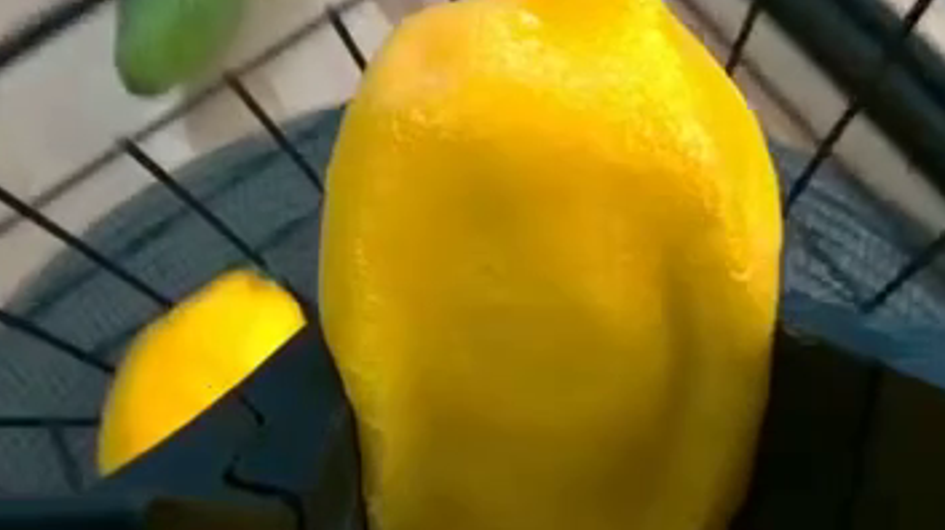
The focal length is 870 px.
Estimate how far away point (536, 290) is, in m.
0.077
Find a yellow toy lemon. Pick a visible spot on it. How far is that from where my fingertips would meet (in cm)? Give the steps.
Where the fingertips would meet: at (528, 312), depth ≈ 10.9 cm
Yellow toy lemon: at (552, 252), depth ≈ 7.6 cm
Ahead = object depth - fingertip depth = 7.6 - 10.9 = -3.3 cm
Right of the fingertips ≈ -0.1 cm
Down from the fingertips ≈ -1.1 cm
Total distance = √(ahead² + right² + down²) = √((-3.3)² + (-0.1)² + (-1.1)²) = 3.5 cm
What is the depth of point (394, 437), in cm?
8.0
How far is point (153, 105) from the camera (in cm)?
31.1
